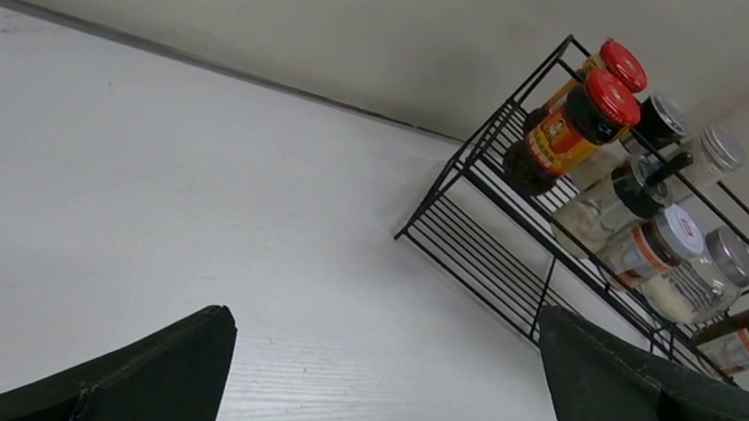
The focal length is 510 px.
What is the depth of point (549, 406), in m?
0.623
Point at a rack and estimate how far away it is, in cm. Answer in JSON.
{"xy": [515, 286], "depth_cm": 69.3}
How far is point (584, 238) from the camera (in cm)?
53.1
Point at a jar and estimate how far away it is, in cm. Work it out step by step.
Pixel: (706, 285)
Endpoints: (662, 315), (748, 247)
Span in pixels = sqrt((748 - 662)^2 + (315 - 247)^2) = 110 px
Real span ≈ 11.5 cm
Depth = focal length * real span / span in pixels = 510 * 11.5 / 110 = 53.3 cm
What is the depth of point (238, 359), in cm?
44.7
